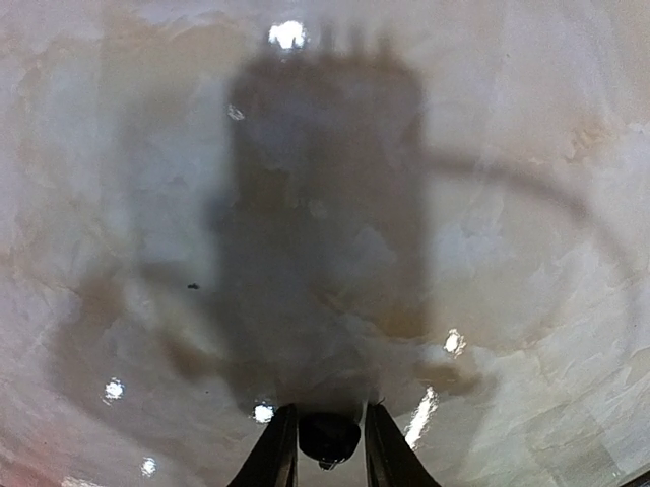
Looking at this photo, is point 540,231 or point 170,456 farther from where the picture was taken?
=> It's point 170,456.
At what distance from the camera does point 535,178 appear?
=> Around 68 mm.
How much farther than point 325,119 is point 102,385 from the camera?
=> About 25 mm further away.
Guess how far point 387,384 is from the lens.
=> The depth is 89 mm.
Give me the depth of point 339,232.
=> Maybe 70 mm.
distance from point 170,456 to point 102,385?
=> Roughly 40 mm.
